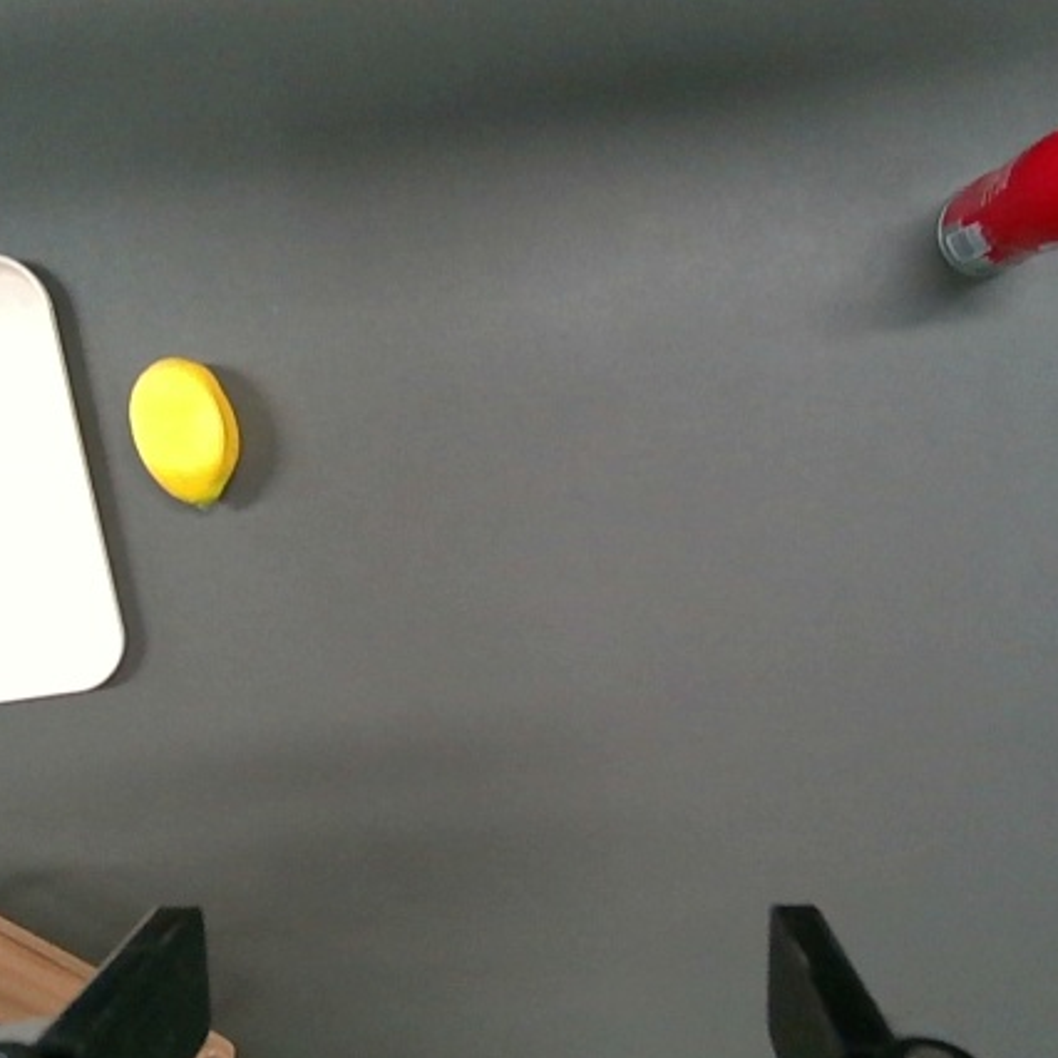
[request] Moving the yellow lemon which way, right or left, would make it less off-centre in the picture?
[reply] Right.
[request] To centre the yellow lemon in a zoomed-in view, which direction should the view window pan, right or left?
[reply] Left.
